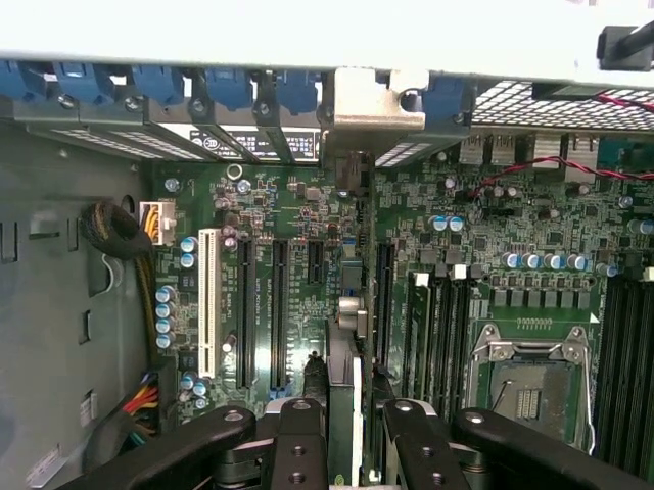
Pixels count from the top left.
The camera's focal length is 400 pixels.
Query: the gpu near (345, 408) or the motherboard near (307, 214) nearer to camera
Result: the gpu
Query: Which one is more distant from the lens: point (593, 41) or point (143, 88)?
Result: point (143, 88)
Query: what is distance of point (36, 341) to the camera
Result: 149mm
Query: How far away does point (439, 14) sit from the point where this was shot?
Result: 84mm
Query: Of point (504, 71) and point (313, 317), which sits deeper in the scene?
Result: point (313, 317)
